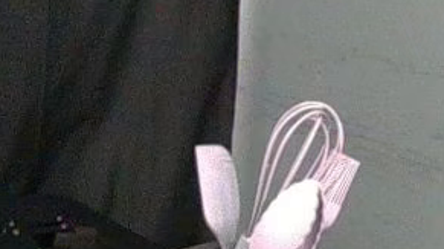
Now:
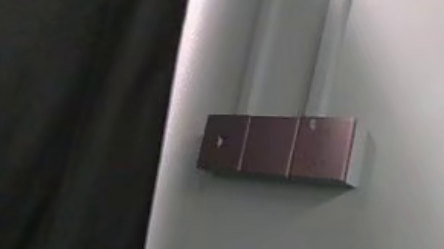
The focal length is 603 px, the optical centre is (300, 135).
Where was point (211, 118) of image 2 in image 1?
out of view
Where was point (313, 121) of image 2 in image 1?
out of view
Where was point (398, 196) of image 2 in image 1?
out of view
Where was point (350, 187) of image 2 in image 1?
out of view
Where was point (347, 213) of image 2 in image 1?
out of view
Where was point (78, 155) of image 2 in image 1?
out of view
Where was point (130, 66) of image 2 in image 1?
out of view
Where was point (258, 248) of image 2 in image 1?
out of view
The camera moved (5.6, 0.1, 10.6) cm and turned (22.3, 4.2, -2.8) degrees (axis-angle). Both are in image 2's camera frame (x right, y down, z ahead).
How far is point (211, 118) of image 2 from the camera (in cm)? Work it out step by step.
In image 1: out of view, so can't triangulate
Depth by eye: about 92.5 cm
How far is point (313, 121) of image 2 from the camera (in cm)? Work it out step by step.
In image 1: out of view, so can't triangulate
Depth by eye: about 82.2 cm
